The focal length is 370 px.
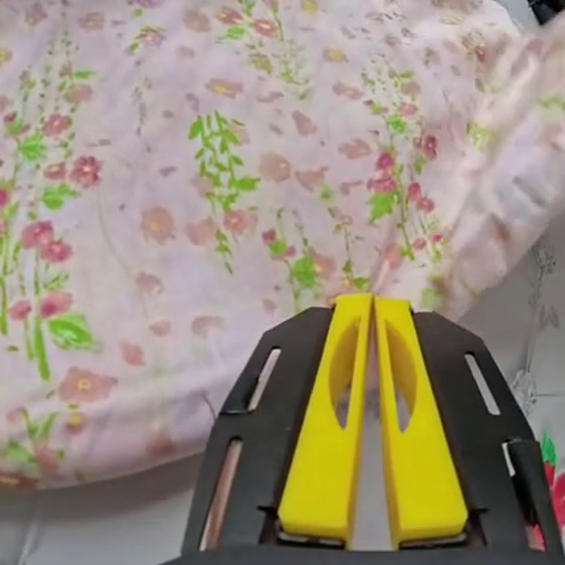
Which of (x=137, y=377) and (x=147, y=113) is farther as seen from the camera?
(x=147, y=113)

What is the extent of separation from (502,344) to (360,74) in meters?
0.199

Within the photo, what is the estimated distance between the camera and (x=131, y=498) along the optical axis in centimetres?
13.1

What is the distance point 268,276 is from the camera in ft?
0.538

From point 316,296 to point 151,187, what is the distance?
87mm

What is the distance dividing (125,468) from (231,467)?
7.5cm

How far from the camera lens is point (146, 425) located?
12.7 centimetres

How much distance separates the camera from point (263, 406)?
0.084 metres

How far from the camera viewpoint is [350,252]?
178 millimetres

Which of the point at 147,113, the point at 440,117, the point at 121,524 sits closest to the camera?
the point at 121,524

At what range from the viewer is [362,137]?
19.7cm

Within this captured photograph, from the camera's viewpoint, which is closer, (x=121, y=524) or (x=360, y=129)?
(x=121, y=524)

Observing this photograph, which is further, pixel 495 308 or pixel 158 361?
pixel 495 308

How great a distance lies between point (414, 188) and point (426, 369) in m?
0.138

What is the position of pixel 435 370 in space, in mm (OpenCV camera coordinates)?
(38, 22, 87)

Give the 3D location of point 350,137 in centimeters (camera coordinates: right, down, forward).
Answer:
(3.5, -8.0, 19.5)

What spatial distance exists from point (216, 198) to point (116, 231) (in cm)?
4.6

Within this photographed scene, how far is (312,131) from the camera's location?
18.9 centimetres

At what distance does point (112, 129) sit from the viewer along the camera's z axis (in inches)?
6.24

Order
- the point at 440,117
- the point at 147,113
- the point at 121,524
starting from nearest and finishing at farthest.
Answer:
the point at 121,524 → the point at 147,113 → the point at 440,117

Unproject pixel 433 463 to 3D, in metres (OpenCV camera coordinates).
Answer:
(0.029, 0.037, 0.065)

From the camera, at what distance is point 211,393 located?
141mm

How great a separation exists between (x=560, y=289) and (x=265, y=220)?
253 mm
